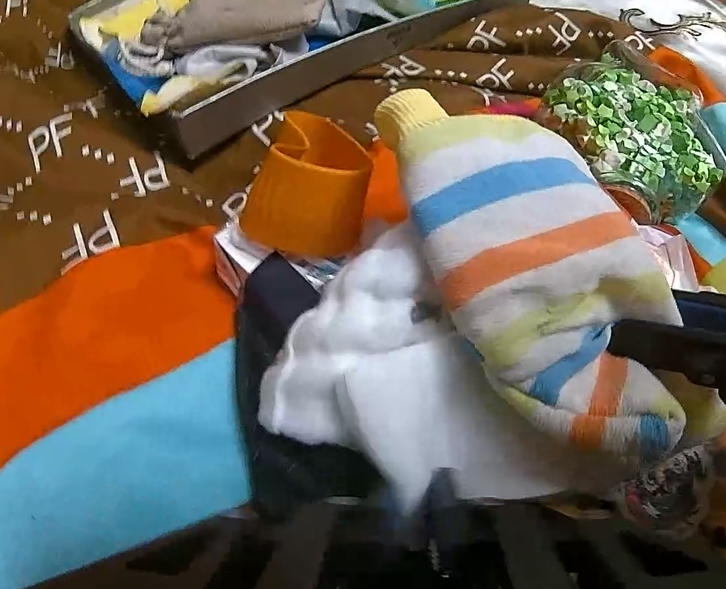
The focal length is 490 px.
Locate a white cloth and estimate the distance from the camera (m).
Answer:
[371, 384], 0.142 m

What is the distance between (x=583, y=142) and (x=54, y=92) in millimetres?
389

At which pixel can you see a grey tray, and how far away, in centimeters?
(305, 79), 30.2 centimeters

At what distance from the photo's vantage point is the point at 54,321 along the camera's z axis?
18.6 centimetres

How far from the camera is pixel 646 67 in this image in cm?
30.8

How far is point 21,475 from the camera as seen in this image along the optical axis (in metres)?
0.143

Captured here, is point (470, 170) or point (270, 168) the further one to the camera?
point (270, 168)

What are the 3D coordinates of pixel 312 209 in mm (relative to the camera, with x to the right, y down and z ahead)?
(-21, -34, 194)

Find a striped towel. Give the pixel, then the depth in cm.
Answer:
[532,279], 13.1 cm

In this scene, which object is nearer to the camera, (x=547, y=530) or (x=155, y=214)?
(x=547, y=530)

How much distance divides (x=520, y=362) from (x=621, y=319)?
3.9 cm

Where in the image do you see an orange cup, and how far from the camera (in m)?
(308, 200), 0.192 m

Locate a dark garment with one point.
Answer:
[285, 456]

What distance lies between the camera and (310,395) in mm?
151

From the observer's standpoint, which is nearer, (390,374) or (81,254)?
(390,374)

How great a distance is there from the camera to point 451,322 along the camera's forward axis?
148 mm

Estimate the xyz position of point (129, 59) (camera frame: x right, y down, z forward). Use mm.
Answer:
(-168, -172, 292)

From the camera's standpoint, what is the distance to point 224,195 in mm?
278

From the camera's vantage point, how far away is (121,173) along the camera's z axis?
0.847 feet

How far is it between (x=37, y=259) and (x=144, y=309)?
6.7cm

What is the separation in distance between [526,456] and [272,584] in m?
0.098

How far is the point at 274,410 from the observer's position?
156 mm
